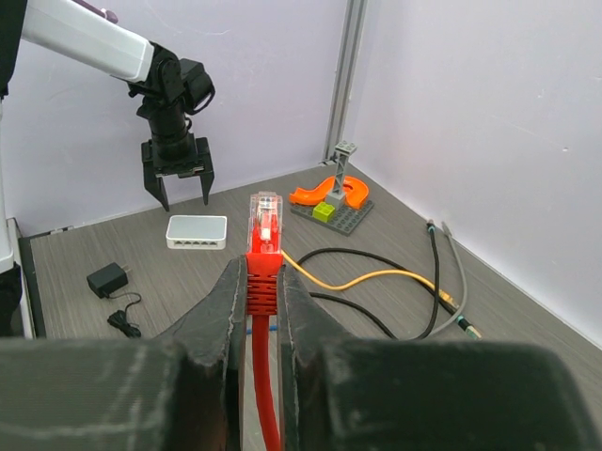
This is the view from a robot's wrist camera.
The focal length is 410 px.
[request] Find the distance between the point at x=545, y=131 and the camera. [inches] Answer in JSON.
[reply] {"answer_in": 25.0}
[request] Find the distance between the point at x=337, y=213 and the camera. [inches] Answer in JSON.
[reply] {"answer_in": 32.2}
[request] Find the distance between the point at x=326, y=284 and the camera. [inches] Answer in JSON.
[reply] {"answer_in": 26.5}
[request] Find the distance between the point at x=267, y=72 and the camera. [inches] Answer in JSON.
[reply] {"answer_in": 33.2}
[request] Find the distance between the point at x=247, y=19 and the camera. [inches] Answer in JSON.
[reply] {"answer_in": 29.7}
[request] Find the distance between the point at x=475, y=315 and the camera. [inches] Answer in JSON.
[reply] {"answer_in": 25.9}
